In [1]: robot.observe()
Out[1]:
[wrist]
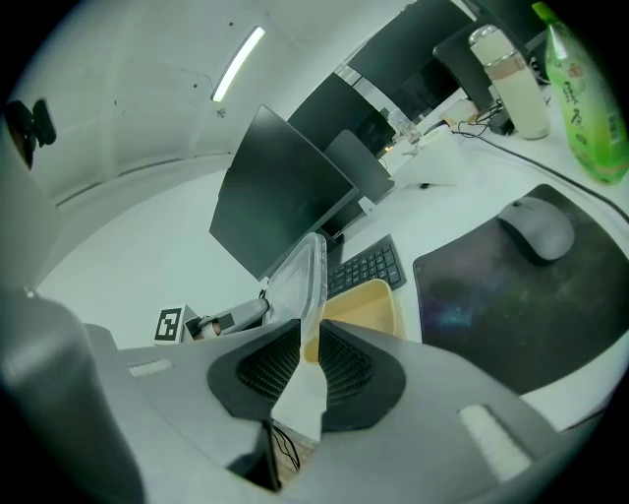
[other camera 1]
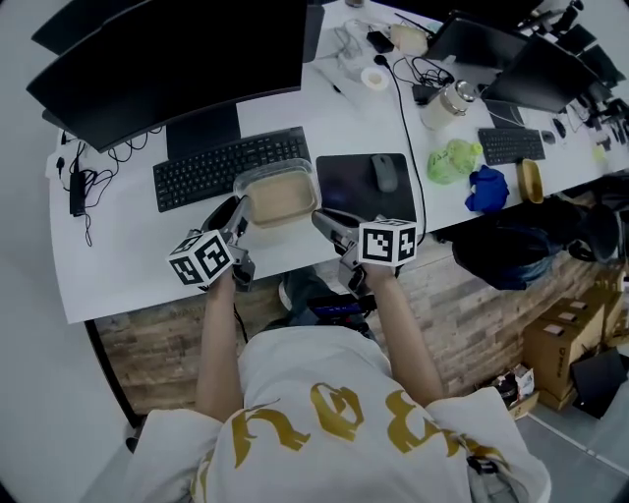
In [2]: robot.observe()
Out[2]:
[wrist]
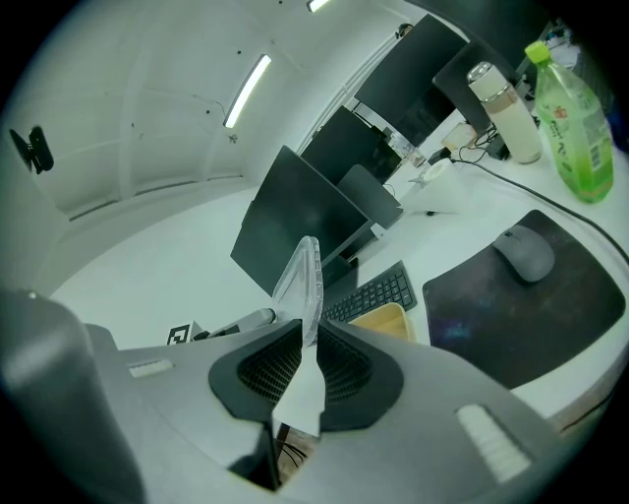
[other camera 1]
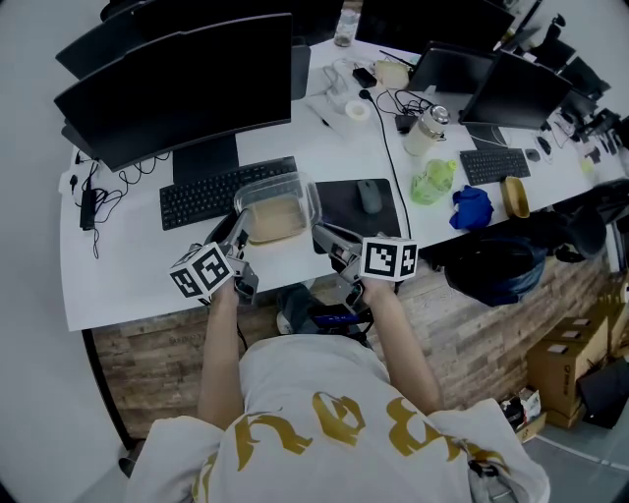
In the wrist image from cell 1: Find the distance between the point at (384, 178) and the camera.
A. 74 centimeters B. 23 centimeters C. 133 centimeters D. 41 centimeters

D

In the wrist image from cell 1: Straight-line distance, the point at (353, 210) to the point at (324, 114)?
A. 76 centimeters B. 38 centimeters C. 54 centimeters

B

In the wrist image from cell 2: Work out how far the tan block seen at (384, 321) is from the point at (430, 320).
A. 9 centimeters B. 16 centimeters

A

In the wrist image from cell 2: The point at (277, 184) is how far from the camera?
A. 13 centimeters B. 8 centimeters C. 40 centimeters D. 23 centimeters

C

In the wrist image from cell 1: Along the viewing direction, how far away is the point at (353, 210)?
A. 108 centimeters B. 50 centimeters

B

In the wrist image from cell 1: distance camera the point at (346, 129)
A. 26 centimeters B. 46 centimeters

B

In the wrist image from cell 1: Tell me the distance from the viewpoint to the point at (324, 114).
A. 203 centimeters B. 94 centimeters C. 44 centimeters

C

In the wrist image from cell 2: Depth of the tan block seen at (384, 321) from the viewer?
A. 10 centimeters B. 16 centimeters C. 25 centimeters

C

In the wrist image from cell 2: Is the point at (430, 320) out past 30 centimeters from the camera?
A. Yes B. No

B

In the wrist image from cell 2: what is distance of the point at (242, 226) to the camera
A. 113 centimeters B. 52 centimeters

B

